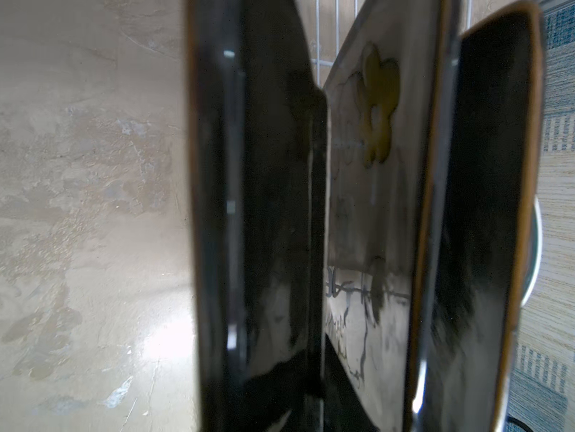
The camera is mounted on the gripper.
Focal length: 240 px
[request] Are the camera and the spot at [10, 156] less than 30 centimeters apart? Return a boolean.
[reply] True
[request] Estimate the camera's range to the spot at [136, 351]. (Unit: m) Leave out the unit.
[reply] 0.232
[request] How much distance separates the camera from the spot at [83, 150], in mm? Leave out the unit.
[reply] 192
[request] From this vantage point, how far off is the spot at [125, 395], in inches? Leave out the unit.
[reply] 9.2
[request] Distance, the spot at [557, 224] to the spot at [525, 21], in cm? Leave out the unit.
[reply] 68.6
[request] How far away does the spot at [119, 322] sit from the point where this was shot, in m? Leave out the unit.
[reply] 0.222
